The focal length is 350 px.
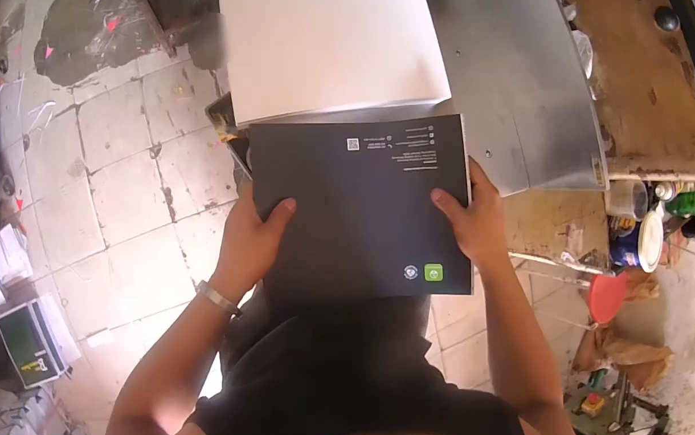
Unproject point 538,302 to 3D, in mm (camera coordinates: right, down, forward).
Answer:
(923, 384, 1492)

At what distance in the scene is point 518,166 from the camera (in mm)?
574

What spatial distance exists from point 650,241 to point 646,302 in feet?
4.15

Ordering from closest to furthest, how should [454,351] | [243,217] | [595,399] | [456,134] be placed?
[243,217]
[456,134]
[595,399]
[454,351]

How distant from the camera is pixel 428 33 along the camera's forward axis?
1.527 feet

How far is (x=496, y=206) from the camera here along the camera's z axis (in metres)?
0.42

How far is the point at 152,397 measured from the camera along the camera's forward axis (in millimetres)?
300

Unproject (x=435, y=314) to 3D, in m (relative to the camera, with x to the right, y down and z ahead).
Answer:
(0.368, 0.396, 1.397)

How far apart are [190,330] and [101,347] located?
0.99 meters

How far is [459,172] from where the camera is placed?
0.45 meters

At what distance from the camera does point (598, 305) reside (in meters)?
1.12

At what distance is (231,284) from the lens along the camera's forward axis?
0.38 m

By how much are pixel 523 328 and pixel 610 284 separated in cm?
119.0

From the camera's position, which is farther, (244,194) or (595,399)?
(595,399)

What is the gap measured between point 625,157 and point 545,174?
16.4 centimetres

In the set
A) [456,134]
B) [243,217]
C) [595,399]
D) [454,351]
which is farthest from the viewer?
[454,351]

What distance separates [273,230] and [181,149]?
0.90 metres

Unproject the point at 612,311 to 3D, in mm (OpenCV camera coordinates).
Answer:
(1142, 358, 1159)

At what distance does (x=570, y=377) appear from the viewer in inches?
60.86

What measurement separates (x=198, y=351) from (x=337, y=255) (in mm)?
216

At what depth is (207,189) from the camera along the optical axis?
1151mm

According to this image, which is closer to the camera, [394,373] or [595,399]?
[394,373]
